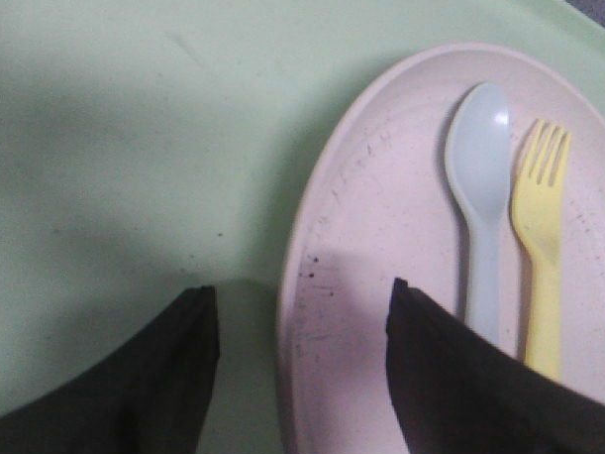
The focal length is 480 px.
Query: In this picture, how far from the camera is the point at column 392, row 400? Measure in centimeters. Reply in plain English.
Result: The distance from the camera to the point at column 392, row 400 comes out to 11.7 cm.
Query: which one is more distant the point at column 1, row 173 or the point at column 182, row 46
Reply in plain English.
Result: Comparing the point at column 1, row 173 with the point at column 182, row 46, the object at greater depth is the point at column 182, row 46.
Query: Tell me how far it is between the point at column 1, row 173 and the point at column 182, row 46. Measure in centimeters. Reply in plain English.
Result: distance from the point at column 1, row 173 to the point at column 182, row 46 is roughly 5.9 cm
Query: Is it the point at column 564, row 145 or the point at column 159, row 146 that's farther from the camera? Reply in plain English.
Result: Checking the point at column 564, row 145 against the point at column 159, row 146, the farther from the camera turns out to be the point at column 564, row 145.
Query: How far is the point at column 152, row 39 from where the picture was taken? Measure in centimeters. Reply in plain English.
Result: The point at column 152, row 39 has a depth from the camera of 13.3 cm.
